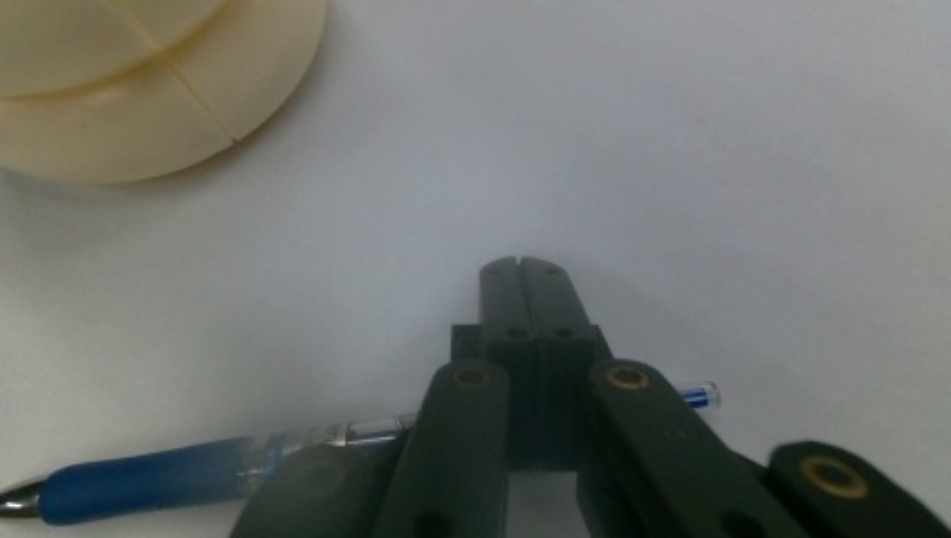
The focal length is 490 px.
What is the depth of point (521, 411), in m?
0.075
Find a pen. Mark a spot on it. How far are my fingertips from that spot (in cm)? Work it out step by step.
Where the fingertips would meet: at (513, 296), depth ≈ 11.2 cm
Pen: at (216, 471), depth ≈ 9.4 cm
Ahead = object depth − fingertip depth = 9.4 − 11.2 = -1.8 cm
Right of the fingertips ≈ -5.9 cm
Down from the fingertips ≈ 3.3 cm
Distance = √(ahead² + right² + down²) = √((-1.8)² + (-5.9)² + 3.3²) = 7.0 cm
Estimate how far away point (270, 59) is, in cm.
11.5
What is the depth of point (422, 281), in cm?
11.7
